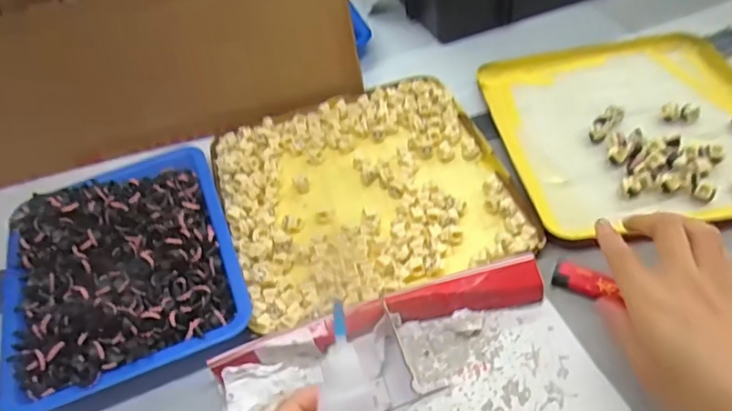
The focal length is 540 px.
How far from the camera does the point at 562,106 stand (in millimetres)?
527

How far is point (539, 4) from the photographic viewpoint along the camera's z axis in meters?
0.624

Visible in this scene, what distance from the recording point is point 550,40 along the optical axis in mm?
649

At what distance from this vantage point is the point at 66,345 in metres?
0.365

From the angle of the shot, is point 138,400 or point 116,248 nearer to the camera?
point 138,400

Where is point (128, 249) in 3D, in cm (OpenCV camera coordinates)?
(-18.9, 3.5, 43.2)

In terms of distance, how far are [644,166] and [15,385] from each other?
50.1cm

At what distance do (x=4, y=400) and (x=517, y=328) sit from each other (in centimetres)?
34.9

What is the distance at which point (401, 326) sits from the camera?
383mm

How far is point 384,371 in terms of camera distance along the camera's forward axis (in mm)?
364

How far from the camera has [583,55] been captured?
581 mm

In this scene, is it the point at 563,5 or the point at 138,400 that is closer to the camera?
the point at 138,400

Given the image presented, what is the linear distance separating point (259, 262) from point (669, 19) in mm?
575

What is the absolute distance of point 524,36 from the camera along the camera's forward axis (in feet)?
2.120

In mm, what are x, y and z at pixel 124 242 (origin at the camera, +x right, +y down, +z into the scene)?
(-195, 30, 438)

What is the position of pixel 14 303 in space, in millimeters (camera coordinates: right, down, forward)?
(-264, 74, 407)

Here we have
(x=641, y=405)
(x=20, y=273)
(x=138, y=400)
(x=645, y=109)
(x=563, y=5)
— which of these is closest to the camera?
(x=641, y=405)

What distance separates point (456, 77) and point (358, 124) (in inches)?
7.04

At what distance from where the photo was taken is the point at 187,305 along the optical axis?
39.1cm

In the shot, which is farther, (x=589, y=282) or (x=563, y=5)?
(x=563, y=5)

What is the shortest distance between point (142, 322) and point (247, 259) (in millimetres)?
89

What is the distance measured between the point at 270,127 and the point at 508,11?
0.999 feet

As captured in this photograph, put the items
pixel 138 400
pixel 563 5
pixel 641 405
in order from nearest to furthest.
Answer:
pixel 641 405 → pixel 138 400 → pixel 563 5
